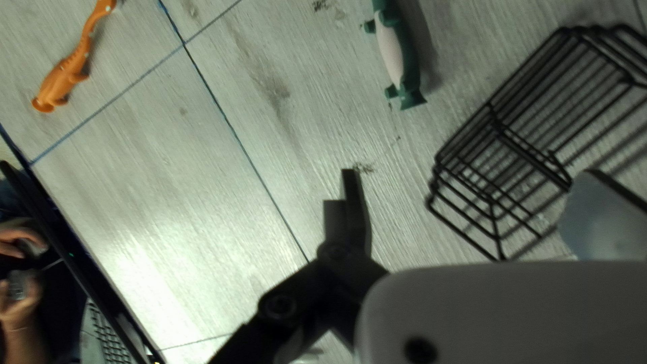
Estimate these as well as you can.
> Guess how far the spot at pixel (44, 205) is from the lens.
about 18.9 inches
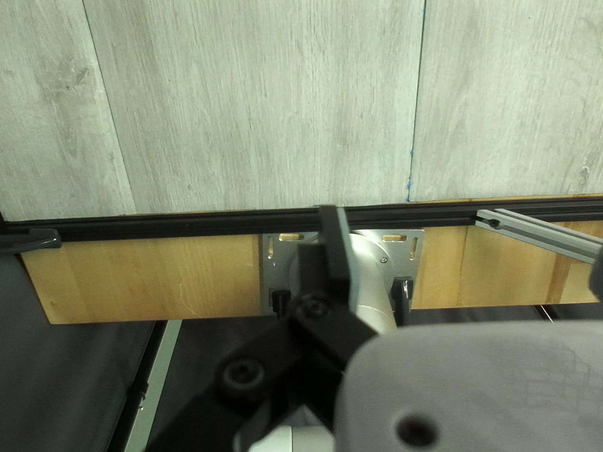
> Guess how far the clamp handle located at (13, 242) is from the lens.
about 19.4 inches
